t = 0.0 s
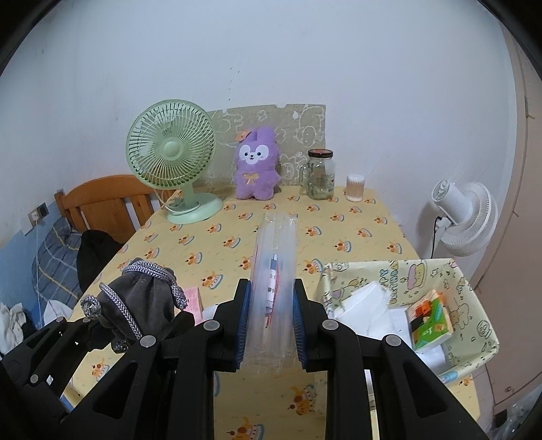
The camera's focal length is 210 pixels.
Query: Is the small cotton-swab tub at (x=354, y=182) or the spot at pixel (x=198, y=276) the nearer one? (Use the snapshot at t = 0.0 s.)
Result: The spot at pixel (x=198, y=276)
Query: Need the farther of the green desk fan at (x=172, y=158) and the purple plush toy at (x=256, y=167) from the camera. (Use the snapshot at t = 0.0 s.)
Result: The purple plush toy
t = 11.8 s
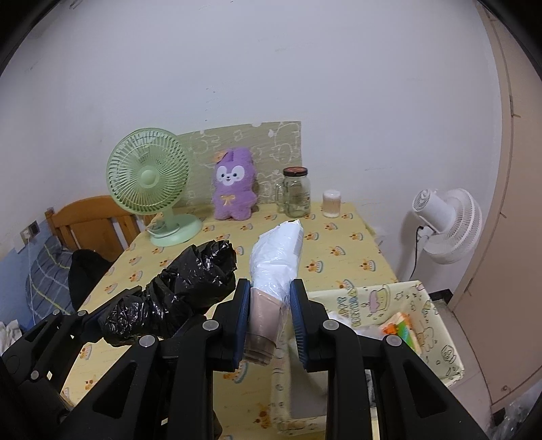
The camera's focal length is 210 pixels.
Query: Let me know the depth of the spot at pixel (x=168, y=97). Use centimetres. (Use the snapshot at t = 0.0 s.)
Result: About 55.7 cm
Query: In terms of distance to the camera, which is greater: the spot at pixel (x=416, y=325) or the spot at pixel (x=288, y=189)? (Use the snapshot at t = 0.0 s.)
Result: The spot at pixel (x=288, y=189)
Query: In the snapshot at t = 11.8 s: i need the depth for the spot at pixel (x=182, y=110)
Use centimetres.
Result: About 56.8 cm
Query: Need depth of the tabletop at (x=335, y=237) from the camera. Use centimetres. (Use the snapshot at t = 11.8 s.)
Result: About 51.7 cm
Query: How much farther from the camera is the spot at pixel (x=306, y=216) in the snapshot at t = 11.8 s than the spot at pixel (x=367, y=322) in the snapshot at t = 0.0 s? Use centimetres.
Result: 43.2 cm
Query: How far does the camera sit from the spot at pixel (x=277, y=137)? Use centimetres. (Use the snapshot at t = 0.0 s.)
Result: About 62.7 cm
